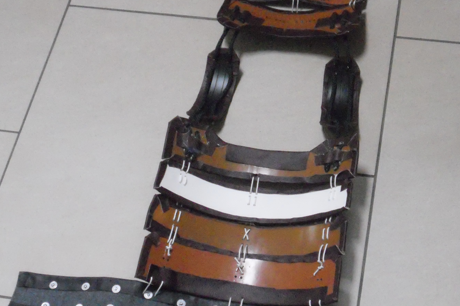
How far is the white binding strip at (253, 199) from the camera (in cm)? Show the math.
Edge pixels: (159, 185), (345, 207)
True span ≈ 29.2 cm
Span in the image = √((345 − 159)² + (207 − 185)²) = 187 px
Focal length ≈ 1070 px
Depth = focal length × true span ÷ span in the image = 1070 × 29.2 ÷ 187 = 167.1 cm
